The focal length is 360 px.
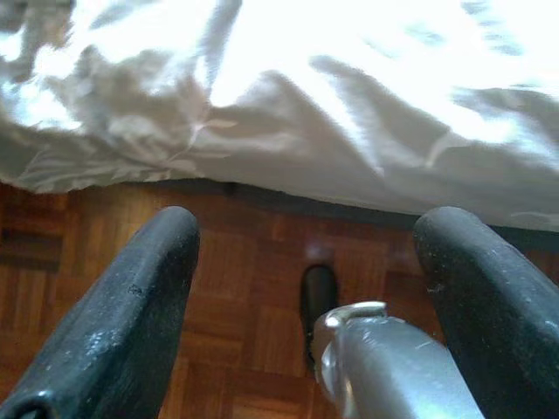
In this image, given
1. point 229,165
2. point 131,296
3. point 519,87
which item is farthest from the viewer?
point 229,165

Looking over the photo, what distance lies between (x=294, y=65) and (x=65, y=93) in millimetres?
161

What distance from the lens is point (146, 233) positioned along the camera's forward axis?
82mm

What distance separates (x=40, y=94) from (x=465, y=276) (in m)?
0.29

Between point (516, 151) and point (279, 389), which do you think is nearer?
point (516, 151)

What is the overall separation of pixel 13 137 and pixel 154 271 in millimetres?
270

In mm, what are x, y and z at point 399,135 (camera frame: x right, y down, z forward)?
(80, -49, 231)

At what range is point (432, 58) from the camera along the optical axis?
0.22 meters

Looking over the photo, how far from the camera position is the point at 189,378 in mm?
717

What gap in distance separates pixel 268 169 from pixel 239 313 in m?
0.51

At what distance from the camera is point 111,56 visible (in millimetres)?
234

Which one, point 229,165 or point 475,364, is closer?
point 475,364

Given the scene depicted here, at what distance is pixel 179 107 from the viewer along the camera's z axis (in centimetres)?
23.9

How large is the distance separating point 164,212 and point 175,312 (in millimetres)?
27

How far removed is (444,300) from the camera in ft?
0.29

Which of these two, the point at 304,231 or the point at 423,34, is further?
the point at 304,231

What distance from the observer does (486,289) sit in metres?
0.07

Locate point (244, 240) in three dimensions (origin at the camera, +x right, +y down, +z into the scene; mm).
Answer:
(-67, 63, 705)

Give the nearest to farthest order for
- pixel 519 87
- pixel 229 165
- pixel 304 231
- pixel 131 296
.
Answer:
pixel 131 296
pixel 519 87
pixel 229 165
pixel 304 231

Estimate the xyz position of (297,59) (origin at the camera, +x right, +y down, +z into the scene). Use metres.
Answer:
(0.012, -0.097, 0.226)

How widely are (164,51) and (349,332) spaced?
0.849 feet

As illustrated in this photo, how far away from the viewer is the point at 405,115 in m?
0.23

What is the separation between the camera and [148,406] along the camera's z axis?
67mm
